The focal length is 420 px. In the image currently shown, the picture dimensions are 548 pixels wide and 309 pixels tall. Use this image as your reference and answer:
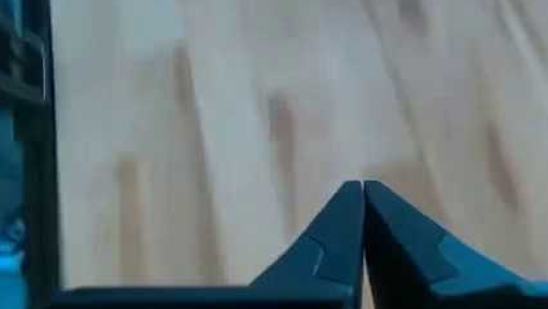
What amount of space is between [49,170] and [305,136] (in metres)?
0.165

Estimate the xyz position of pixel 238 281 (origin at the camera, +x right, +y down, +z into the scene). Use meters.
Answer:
(-0.019, 0.072, 0.249)

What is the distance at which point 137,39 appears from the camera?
30.1 cm

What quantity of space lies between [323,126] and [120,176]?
131mm

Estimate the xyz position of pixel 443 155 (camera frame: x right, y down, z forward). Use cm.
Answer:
(10.3, 0.1, 24.4)

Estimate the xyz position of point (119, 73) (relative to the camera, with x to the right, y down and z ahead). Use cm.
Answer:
(-10.4, -5.6, 29.6)

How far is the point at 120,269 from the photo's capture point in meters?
0.263

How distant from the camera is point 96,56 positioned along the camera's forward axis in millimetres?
303

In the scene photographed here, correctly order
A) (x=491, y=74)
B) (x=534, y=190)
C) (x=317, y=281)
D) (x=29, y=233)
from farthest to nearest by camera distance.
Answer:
(x=29, y=233), (x=491, y=74), (x=534, y=190), (x=317, y=281)

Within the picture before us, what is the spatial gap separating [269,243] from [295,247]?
0.184 meters

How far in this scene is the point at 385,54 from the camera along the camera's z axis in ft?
0.873

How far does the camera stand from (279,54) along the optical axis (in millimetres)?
279

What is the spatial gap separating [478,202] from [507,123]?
0.053 m

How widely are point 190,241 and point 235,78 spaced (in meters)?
0.106

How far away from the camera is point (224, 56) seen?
0.286 m

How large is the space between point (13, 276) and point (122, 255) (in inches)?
2.64

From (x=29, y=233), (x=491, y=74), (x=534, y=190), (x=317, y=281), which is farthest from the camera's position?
(x=29, y=233)

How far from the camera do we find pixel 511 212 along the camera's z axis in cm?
22.9

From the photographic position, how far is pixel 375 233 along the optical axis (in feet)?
0.280

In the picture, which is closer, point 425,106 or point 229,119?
point 425,106

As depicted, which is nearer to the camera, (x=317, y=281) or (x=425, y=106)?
(x=317, y=281)

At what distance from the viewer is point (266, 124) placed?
26.9 cm

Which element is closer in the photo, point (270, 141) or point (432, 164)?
point (432, 164)
